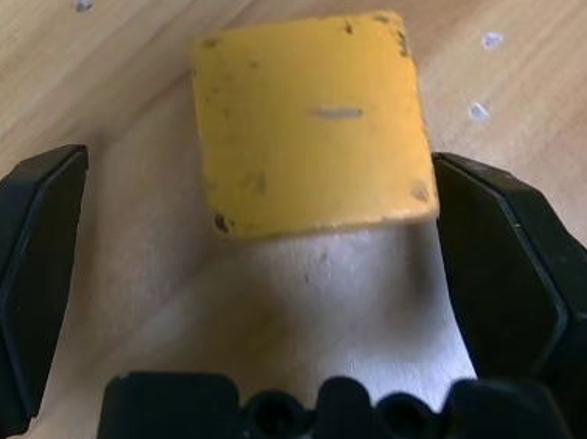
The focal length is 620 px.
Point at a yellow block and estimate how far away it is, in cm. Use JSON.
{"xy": [314, 140], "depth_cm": 10.5}
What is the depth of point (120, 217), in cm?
15.0
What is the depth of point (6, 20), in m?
0.162
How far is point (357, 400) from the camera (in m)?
0.063
